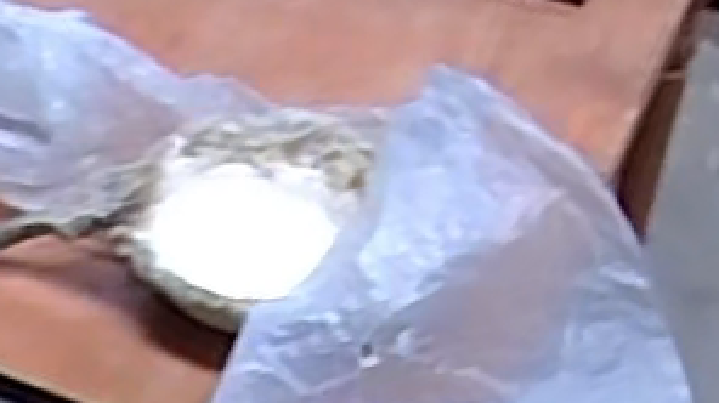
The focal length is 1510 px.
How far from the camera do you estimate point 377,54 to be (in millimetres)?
1336

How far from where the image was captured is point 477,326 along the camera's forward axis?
975 mm

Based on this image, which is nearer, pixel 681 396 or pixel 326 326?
pixel 326 326

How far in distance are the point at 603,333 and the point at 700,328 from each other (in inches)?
55.03

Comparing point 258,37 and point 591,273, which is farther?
point 258,37

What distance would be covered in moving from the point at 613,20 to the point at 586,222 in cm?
37.8

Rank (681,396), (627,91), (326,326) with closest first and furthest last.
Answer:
(326,326), (681,396), (627,91)

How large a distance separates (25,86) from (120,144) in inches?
3.21

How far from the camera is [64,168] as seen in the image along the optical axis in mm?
1103

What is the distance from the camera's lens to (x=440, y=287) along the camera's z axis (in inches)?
37.55

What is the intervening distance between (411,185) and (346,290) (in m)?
0.087

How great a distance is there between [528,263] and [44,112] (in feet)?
1.223

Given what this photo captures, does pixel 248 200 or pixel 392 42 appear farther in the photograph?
pixel 392 42

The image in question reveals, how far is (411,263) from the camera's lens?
3.102 feet

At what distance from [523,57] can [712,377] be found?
1.200 m

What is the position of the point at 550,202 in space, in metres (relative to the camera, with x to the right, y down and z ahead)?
(0.126, 0.001, 1.012)

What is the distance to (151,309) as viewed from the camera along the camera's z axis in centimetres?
103.4

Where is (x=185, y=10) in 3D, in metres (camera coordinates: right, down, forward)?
(-0.156, -0.171, 1.348)

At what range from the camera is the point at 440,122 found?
103.4 cm

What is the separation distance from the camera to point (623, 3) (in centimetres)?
139.3

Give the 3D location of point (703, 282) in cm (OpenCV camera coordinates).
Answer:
(53.5, 12.7, 239.1)

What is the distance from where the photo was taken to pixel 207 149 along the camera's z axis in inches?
42.79

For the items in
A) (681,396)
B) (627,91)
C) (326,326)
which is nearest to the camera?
(326,326)
